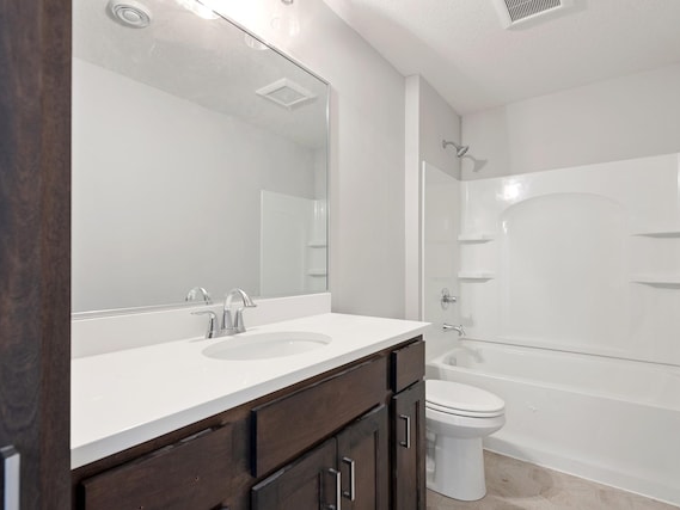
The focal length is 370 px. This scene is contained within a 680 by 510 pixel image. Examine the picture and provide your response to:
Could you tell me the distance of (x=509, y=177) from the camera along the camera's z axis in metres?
2.90

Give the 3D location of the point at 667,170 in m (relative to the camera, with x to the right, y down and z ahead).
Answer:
(2.13, -0.55, 2.34)

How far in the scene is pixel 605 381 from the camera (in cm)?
247

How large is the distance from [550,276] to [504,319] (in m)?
0.48

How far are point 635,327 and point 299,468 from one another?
2635mm

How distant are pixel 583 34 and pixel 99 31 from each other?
234 cm

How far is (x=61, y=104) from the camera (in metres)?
0.40

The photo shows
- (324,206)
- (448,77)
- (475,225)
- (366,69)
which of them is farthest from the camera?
(475,225)

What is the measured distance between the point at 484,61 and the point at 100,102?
2.21m

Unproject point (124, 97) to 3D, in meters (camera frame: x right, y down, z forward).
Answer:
(-0.62, -0.46, 1.10)

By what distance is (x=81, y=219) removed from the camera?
3.27ft

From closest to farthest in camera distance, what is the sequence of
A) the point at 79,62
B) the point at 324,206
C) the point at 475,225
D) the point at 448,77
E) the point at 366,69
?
the point at 79,62
the point at 324,206
the point at 366,69
the point at 448,77
the point at 475,225

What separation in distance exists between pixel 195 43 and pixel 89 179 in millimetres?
610

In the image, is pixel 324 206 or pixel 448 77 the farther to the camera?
pixel 448 77

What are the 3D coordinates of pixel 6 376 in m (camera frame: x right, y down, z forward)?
(-0.30, 0.11, 0.35)

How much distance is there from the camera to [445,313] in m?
2.79

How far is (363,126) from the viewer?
2.06m

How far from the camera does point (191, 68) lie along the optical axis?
1280mm

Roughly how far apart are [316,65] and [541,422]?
2.32m

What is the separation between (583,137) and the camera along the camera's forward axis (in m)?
2.68

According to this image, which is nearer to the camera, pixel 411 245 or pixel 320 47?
pixel 320 47

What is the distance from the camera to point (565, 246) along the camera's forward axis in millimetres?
2757

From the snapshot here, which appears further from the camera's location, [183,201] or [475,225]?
[475,225]
